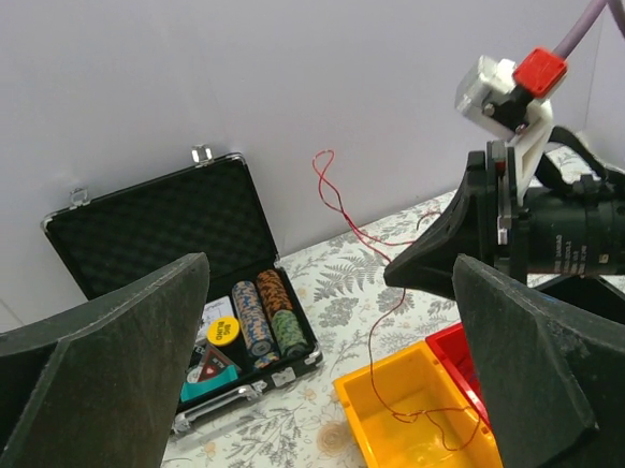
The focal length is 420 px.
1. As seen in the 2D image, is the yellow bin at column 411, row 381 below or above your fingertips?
below
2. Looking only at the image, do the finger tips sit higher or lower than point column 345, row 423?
higher
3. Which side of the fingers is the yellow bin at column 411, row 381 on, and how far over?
right 9.5 cm
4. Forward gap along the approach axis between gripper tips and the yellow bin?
9.0 cm
